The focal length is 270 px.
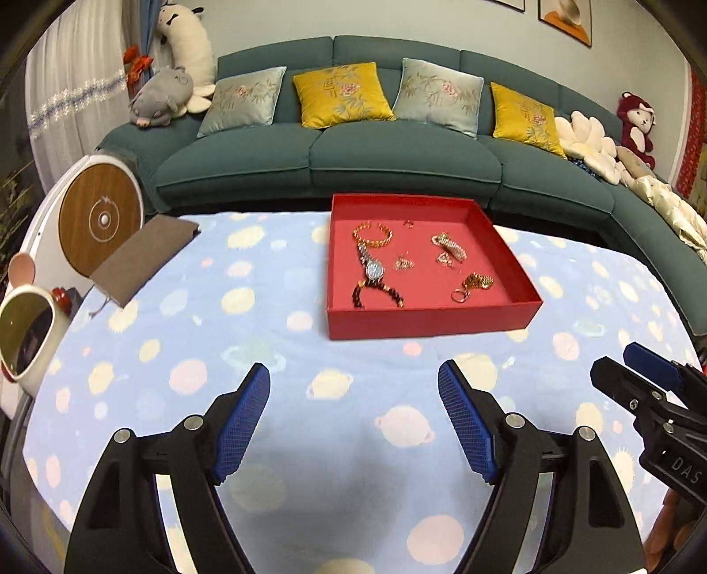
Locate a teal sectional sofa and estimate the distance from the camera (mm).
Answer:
[397,149], 842 mm

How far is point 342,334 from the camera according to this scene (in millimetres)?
276

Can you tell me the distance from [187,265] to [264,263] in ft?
0.44

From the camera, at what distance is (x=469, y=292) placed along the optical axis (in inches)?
13.15

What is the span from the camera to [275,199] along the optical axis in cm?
101.8

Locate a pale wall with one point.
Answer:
[353,19]

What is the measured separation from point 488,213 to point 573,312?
0.85m

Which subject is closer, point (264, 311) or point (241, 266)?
point (264, 311)

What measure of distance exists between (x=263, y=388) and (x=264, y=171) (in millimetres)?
943

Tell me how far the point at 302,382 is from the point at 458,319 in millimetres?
167

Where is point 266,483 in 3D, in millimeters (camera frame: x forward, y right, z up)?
(180, -74, -154)

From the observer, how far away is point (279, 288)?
0.34 meters

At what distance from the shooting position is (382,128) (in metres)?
0.95

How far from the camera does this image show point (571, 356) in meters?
0.26

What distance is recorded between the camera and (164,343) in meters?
0.27

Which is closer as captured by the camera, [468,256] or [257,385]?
[257,385]

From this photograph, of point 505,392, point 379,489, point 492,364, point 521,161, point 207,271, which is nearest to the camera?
point 379,489

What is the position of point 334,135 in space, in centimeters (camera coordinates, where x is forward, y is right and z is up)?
(90.4, -7.8, 60.7)

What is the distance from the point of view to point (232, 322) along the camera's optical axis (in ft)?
0.97
